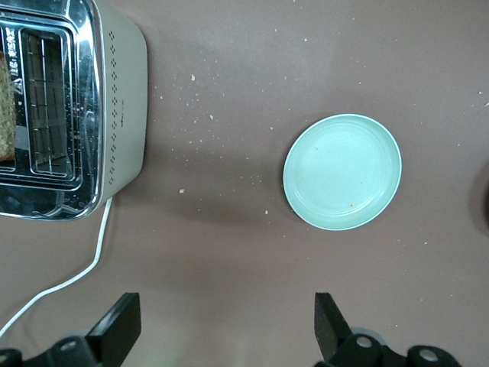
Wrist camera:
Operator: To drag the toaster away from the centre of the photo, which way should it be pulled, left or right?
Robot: left
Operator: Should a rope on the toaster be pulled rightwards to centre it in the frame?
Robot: yes
